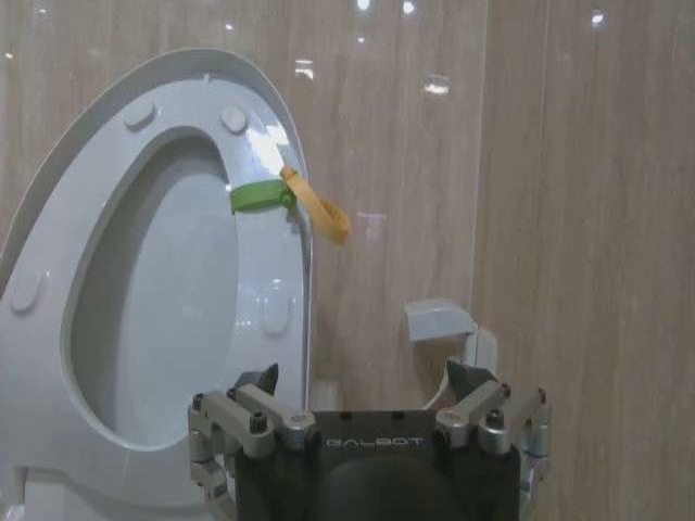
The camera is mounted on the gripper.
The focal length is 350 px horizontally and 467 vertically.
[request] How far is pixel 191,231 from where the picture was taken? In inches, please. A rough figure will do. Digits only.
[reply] 18
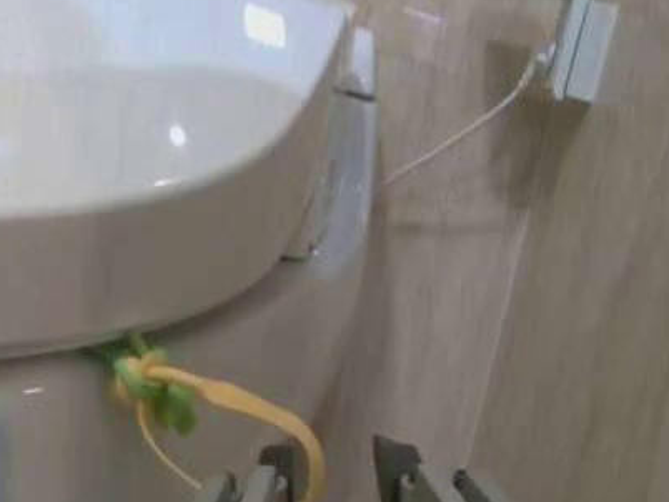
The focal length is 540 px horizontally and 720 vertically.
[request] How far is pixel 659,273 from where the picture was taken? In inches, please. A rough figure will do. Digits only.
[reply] 17
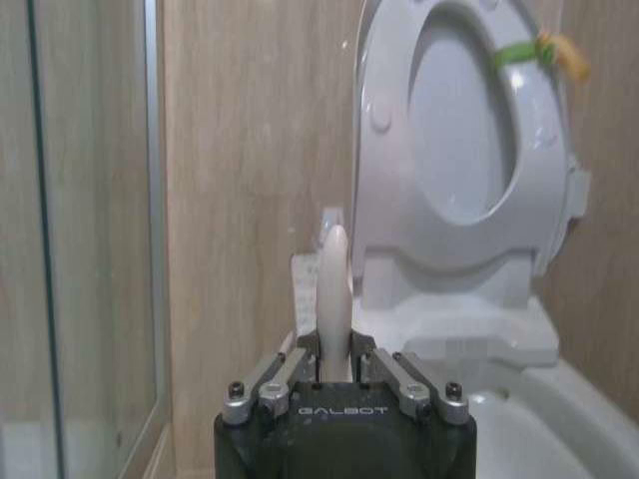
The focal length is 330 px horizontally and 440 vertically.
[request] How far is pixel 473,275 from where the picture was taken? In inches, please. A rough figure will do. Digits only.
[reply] 24
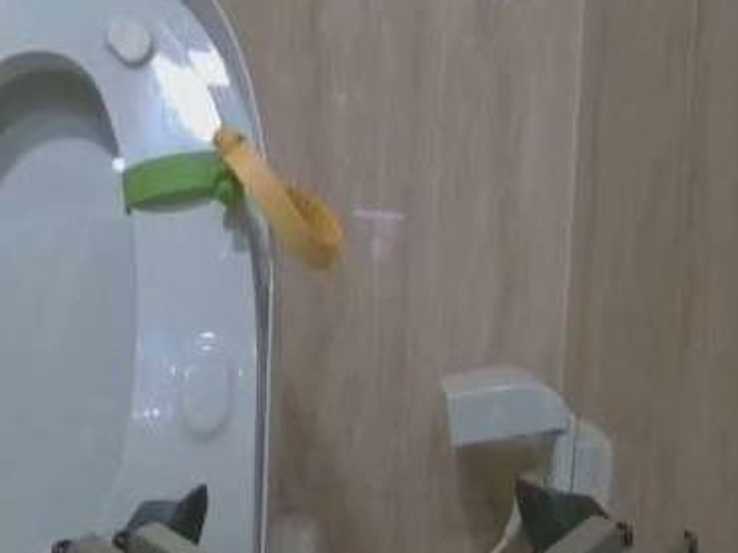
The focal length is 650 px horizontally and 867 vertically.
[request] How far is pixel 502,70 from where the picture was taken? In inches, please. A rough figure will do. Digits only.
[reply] 28
